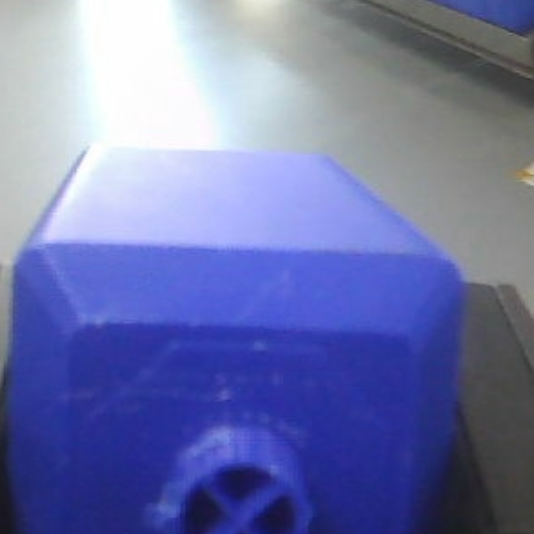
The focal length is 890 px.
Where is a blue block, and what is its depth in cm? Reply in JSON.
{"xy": [235, 329], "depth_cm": 7.6}
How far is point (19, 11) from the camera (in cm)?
308.5
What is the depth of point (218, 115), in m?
2.287
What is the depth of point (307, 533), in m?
0.079
